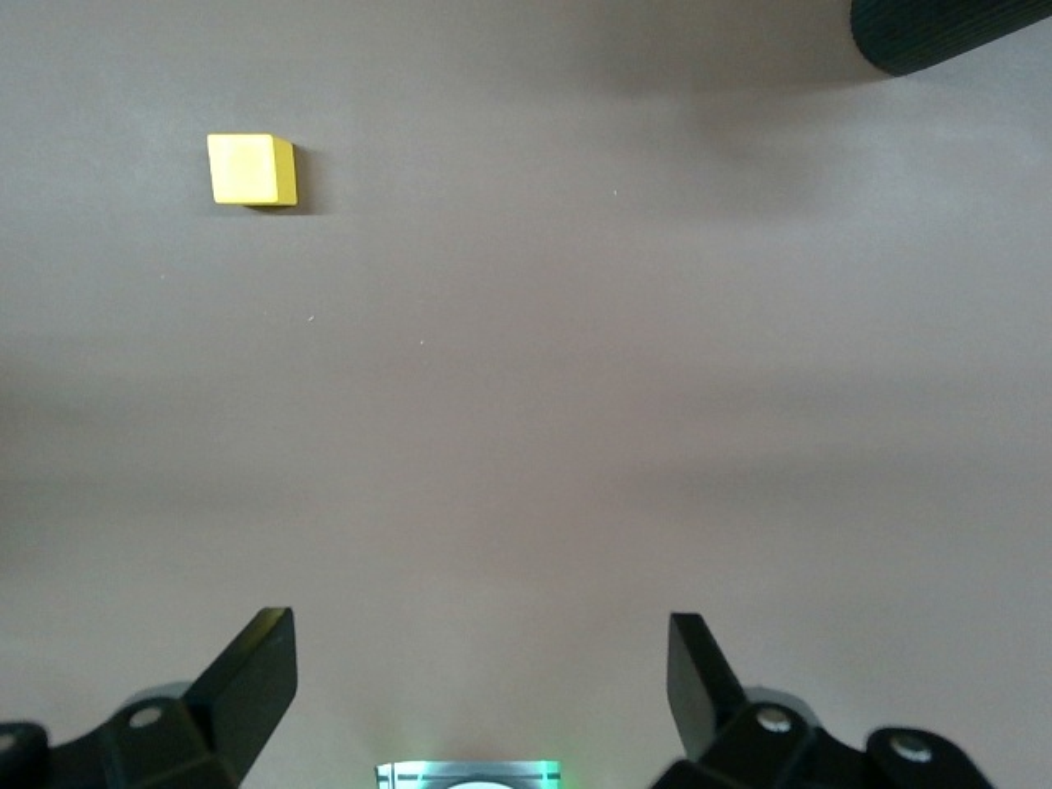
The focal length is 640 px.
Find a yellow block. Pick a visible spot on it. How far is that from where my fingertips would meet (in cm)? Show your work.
Where the fingertips would meet: at (488, 628), depth ≈ 16.4 cm
Yellow block: at (253, 165), depth ≈ 47.2 cm
Ahead = object depth − fingertip depth = 47.2 − 16.4 = 30.8 cm
Right of the fingertips ≈ -19.6 cm
Down from the fingertips ≈ -23.3 cm
Total distance = √(ahead² + right² + down²) = √(30.8² + (-19.6)² + (-23.3)²) = 43.3 cm
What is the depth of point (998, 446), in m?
0.60
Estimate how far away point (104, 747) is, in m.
0.10
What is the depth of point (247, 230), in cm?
53.6
